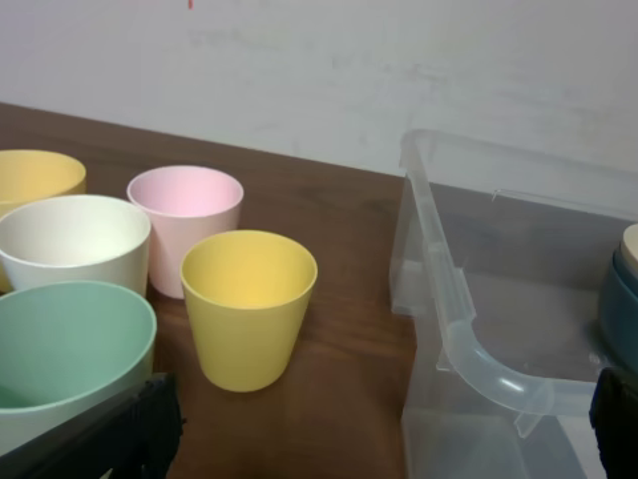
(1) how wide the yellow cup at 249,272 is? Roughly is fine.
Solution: 7cm
